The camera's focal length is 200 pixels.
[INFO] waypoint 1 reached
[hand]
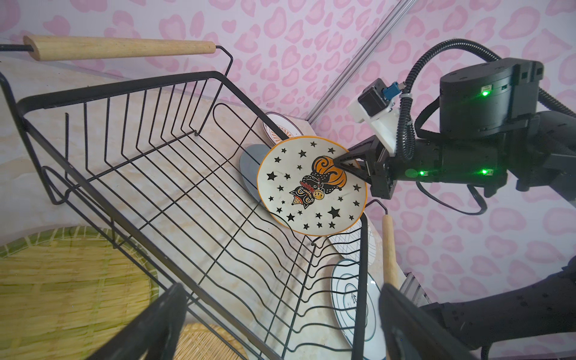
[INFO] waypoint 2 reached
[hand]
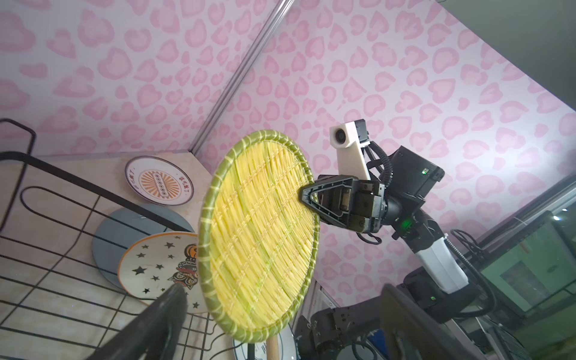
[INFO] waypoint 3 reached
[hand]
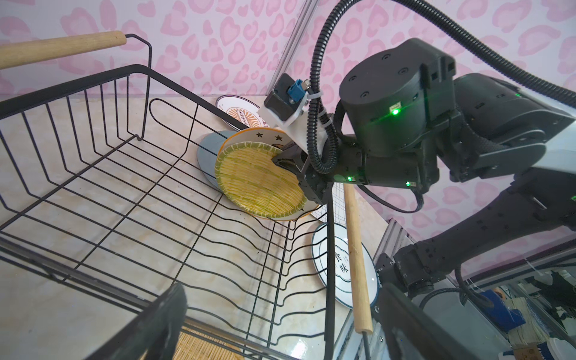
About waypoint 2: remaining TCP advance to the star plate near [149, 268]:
7.9 in
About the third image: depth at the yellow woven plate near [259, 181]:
15.0 in
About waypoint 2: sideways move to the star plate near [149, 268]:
9.2 in to the left
